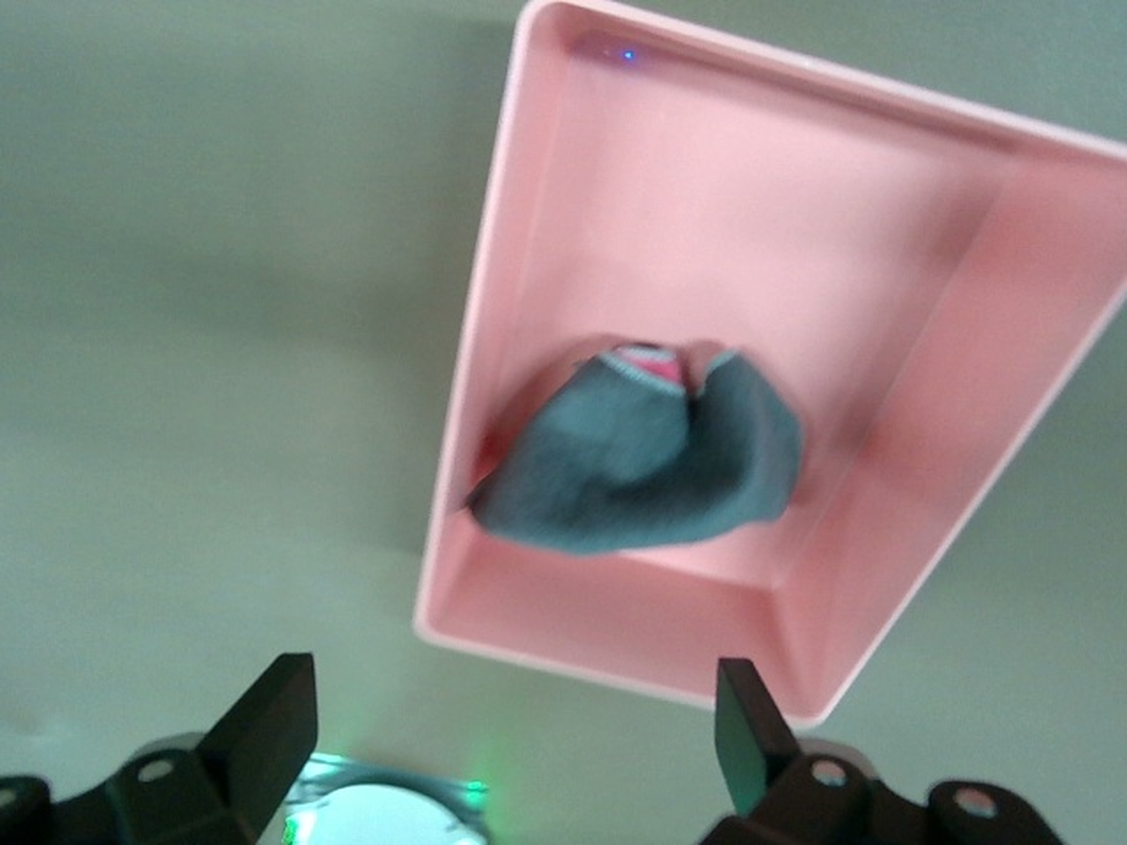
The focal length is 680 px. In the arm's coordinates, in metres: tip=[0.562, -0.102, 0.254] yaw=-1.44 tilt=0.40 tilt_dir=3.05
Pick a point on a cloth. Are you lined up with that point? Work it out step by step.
Cloth: pixel (643, 465)
Spot straight below the gripper: (585, 312)
Offset right in the image: about 0.036 m
Offset up in the image: about -0.074 m
Image right, in the arm's axes = (cos(yaw), sin(yaw)) = (cos(-1.44), sin(-1.44)) = (0.130, -0.991)
Image up, in the arm's axes = (-sin(yaw), cos(yaw)) = (0.991, 0.130)
Move = offset right * image right + offset up * image up = 0.036 * (0.130, -0.991) + (-0.074) * (0.991, 0.130) = (-0.069, -0.045) m
New position = tip + move = (0.562, -0.102) + (-0.069, -0.045) = (0.493, -0.147) m
Length of the move = sqrt((-0.069)^2 + (-0.045)^2) = 0.082 m
Lined up (within 0.02 m)? 0.082 >= 0.02, so no
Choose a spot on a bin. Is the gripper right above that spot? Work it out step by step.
Bin: pixel (828, 212)
Spot straight below the gripper: (585, 312)
Offset right in the image: about 0.124 m
Offset up in the image: about 0.057 m
Image right, in the arm's axes = (cos(yaw), sin(yaw)) = (cos(-1.44), sin(-1.44)) = (0.130, -0.991)
Image up, in the arm's axes = (-sin(yaw), cos(yaw)) = (0.991, 0.130)
Move = offset right * image right + offset up * image up = 0.124 * (0.130, -0.991) + 0.057 * (0.991, 0.130) = (0.073, -0.115) m
New position = tip + move = (0.562, -0.102) + (0.073, -0.115) = (0.635, -0.217) m
Length of the move = sqrt(0.073^2 + (-0.115)^2) = 0.136 m
Lined up (within 0.02 m)? 0.136 >= 0.02, so no
